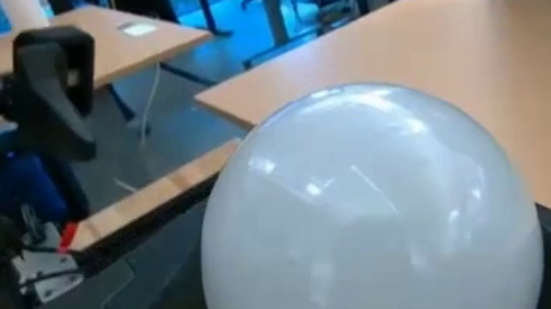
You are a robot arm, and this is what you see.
What margin of depth does the spot at (264, 46) have over the spot at (205, 35)? In centimetres, please. Digits only.
215
Estimate the distance between the camera and the spot at (308, 295). In centimetres, please. Digits only.
7
If I drew a straight line from the spot at (367, 47) to the spot at (225, 3), how long would it be? In centimetres, please. Digits only.
403
Can you estimate how far the spot at (406, 27) is from the spot at (308, 295)? In centimetres, please. Digits only.
124
how far is it the spot at (205, 35) to the spot at (264, 46)
In centimetres, please. Digits only.
220
Which object lies further away from the lens, the spot at (225, 3) or the spot at (367, 47)?
spot at (225, 3)
So how far away from us is the spot at (444, 216) in this picture? In centimetres, please. Digits only.
7
